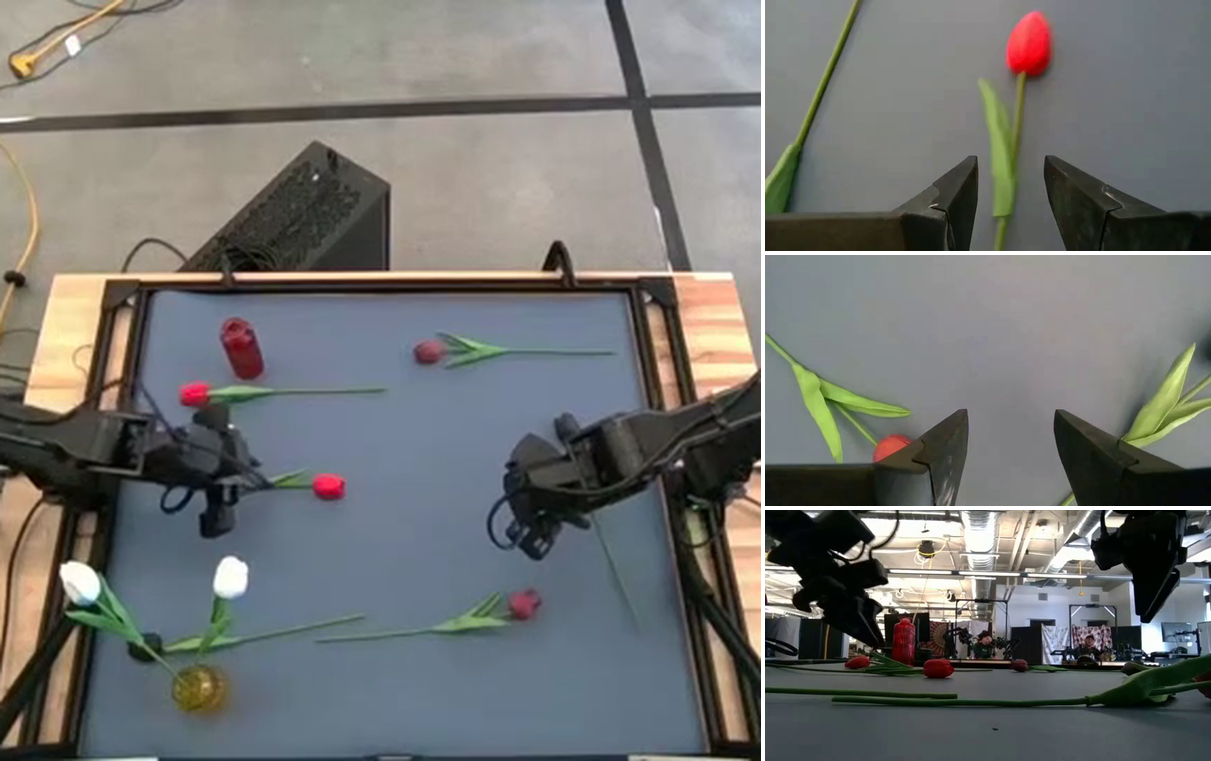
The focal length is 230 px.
1. What forward distance along the tool axis separates the fingertips from the red tulip at [1028, 43]? Use a full sentence.
To be level with the red tulip at [1028, 43], the gripper must still advance 71 mm.
2. how much do we shift the wrist sideways to center the fingers on the red tulip at [1028, 43]
Use a full sentence.
The off-center distance of the red tulip at [1028, 43] from the gripper centerline is 16 mm right.
3. Operator here: in the gripper camera, should I jog up or down to aim at the red tulip at [1028, 43]? Use a full sentence.
In the camera picture, the jaws need to travel toward the red tulip at [1028, 43] by going up.
